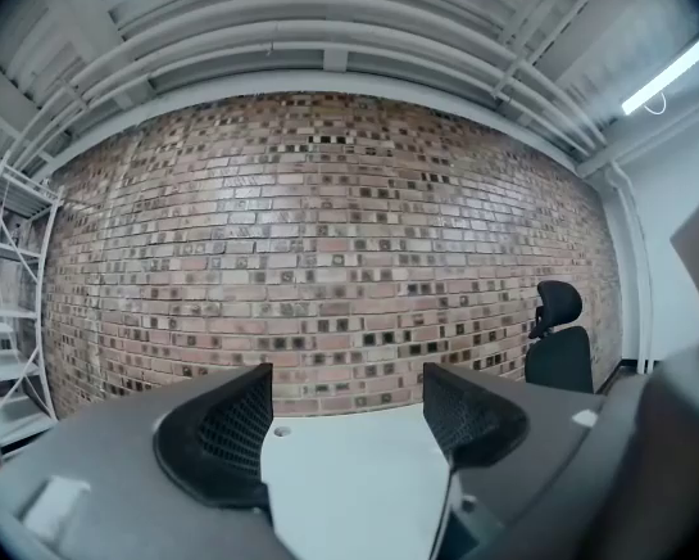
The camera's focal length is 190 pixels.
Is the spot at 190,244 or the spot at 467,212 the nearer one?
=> the spot at 190,244
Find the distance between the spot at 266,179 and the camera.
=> around 70.5 cm
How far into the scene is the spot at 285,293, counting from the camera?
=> around 66.2 cm
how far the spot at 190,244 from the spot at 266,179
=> around 40.6 cm
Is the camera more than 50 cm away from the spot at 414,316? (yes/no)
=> yes
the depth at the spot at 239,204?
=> around 67.6 cm
